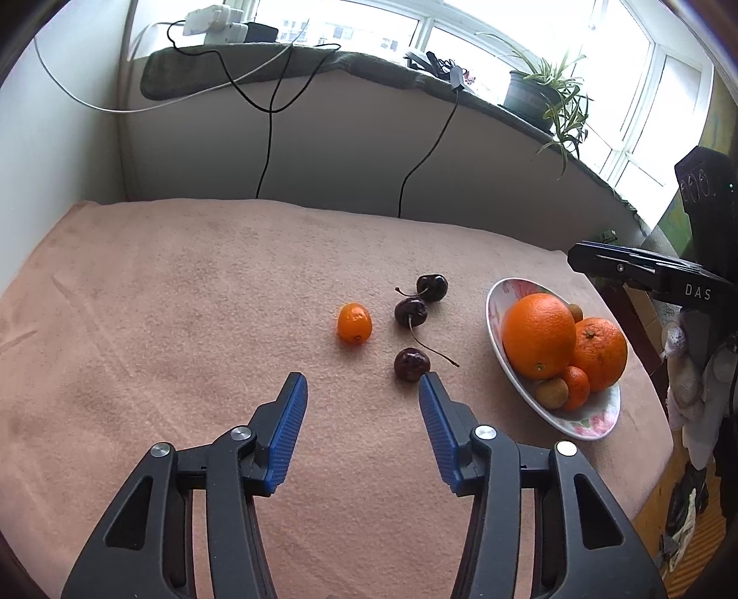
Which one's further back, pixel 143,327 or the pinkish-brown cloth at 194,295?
That would be the pinkish-brown cloth at 194,295.
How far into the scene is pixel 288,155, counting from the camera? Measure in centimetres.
About 38 cm.
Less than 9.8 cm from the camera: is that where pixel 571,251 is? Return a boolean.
false
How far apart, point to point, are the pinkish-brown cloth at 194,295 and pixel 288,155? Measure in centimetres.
Just about 29 cm.
